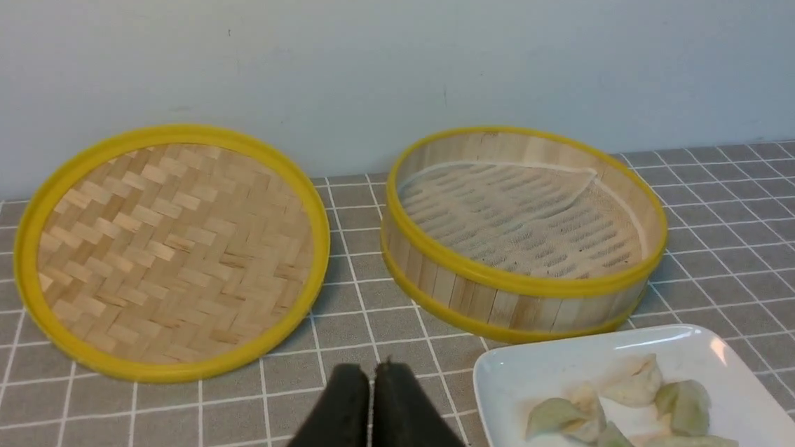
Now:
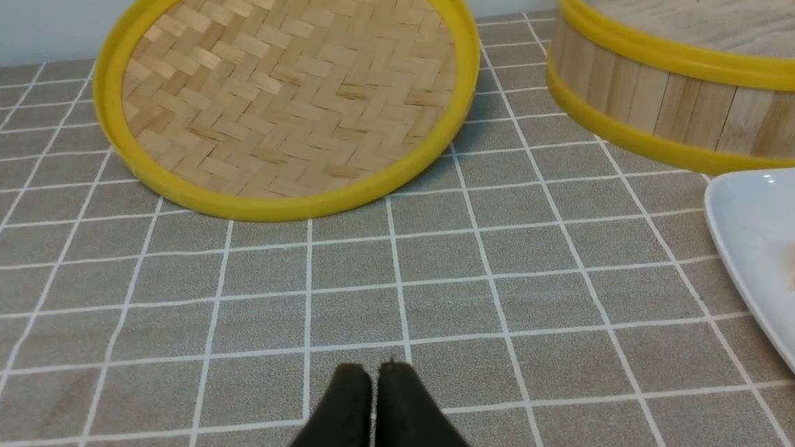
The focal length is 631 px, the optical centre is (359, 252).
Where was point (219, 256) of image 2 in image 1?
[127, 418]
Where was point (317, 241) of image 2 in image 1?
[206, 401]
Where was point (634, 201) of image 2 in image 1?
[433, 361]
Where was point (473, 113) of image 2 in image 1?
[326, 278]
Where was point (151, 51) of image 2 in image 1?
[60, 223]
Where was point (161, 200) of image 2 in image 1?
[74, 363]
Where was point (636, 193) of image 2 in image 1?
[436, 354]
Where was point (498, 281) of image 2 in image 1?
hidden
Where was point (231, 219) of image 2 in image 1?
[135, 382]
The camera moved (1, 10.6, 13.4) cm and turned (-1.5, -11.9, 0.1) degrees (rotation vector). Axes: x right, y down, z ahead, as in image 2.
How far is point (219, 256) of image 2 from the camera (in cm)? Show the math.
In image 1: (127, 418)
Lens distortion: small
With the camera's turn undone = (127, 418) rotated by (1.5, 11.9, -0.1) degrees = (268, 393)
Parallax in y = 393 - 256 = 137 px
Pixels from centre = 393 - 252 = 141 px
Depth = (focal length · move down - pixels from centre · move ahead) / parallax = (631 · 10.6 - 141 · 13.4) / 137 = (6688.6 - 1889.4) / 137 = 4799.2 / 137 = 35.0 cm
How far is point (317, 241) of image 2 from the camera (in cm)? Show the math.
In image 1: (206, 401)
Lens distortion: small
With the camera's turn undone = (206, 401) rotated by (1.5, 11.9, -0.1) degrees = (341, 380)
Parallax in y = 380 - 241 = 139 px
Pixels from centre = 380 - 252 = 128 px
Depth = (focal length · move down - pixels from centre · move ahead) / parallax = (631 · 10.6 - 128 · 13.4) / 139 = (6688.6 - 1715.2) / 139 = 4973.4 / 139 = 35.8 cm
